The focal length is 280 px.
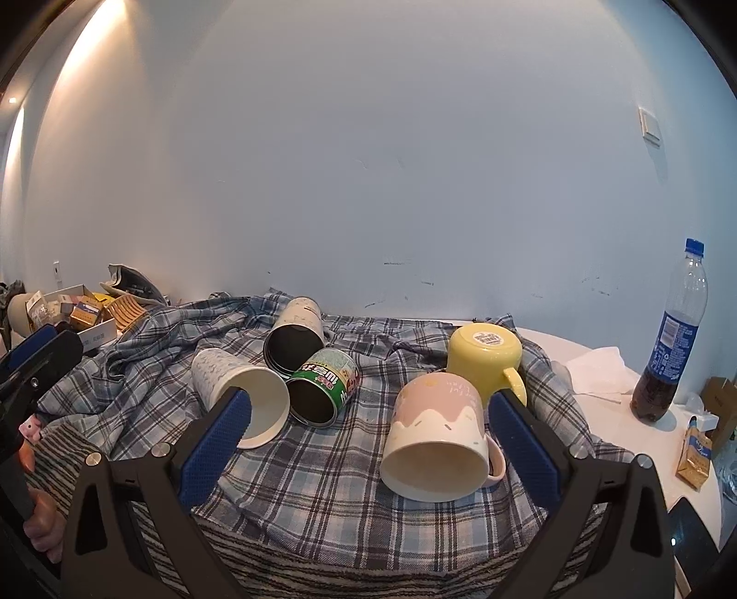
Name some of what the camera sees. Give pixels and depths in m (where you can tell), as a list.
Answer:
- plaid cloth (322,483): 0.215 m
- pink mug (438,442): 0.165 m
- yellow mug (485,360): 0.259 m
- cola bottle (672,341)

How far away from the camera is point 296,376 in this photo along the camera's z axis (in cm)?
27.0

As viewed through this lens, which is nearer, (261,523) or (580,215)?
(261,523)

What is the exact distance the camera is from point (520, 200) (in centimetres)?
46.5

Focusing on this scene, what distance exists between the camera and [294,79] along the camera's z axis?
415mm

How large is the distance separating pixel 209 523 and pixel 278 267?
19.33 inches

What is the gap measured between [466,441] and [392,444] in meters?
0.052

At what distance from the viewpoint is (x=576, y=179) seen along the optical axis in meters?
0.426

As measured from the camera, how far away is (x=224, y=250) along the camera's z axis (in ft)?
1.843

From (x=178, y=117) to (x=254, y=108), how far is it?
8.69 inches

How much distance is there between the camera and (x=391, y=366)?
0.367m

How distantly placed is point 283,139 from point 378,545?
0.618 meters

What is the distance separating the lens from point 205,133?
46.5 centimetres

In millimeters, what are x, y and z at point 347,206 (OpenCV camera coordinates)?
(-37, -191, 509)

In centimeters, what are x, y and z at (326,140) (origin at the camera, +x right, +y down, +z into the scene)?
(-7.7, -31.6, 46.3)

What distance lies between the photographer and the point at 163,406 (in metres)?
0.288

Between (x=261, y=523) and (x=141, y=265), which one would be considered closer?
(x=261, y=523)

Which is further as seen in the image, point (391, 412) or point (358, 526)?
point (391, 412)
